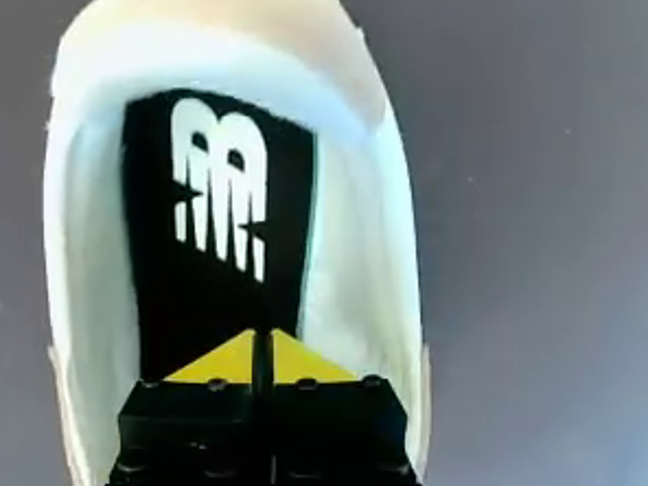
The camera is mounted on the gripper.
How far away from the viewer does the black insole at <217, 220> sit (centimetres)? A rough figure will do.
The black insole at <217, 220> sits about 13 centimetres away.
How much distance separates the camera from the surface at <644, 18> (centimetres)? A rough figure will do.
Somewhere near 17 centimetres.
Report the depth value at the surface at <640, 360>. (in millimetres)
Maybe 256 millimetres.
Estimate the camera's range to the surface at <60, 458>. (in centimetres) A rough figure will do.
Approximately 22 centimetres.
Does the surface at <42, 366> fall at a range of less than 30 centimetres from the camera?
yep
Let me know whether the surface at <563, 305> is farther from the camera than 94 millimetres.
yep
